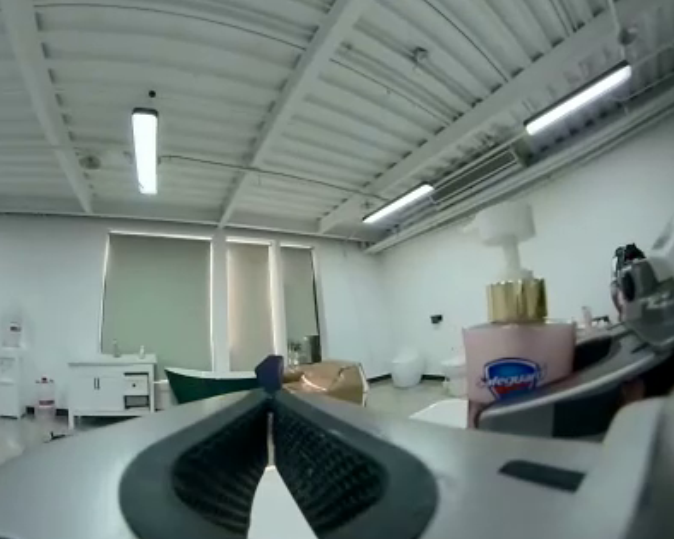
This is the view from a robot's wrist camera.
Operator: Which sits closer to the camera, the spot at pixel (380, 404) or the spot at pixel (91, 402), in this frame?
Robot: spot at pixel (91, 402)
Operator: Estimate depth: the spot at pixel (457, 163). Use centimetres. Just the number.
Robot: 341
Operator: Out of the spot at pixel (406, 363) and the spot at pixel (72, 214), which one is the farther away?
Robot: spot at pixel (406, 363)
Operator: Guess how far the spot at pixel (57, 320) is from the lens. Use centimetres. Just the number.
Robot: 210
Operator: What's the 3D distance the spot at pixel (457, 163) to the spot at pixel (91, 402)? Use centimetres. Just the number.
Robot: 547
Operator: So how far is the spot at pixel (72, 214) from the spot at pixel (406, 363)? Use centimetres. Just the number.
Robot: 566
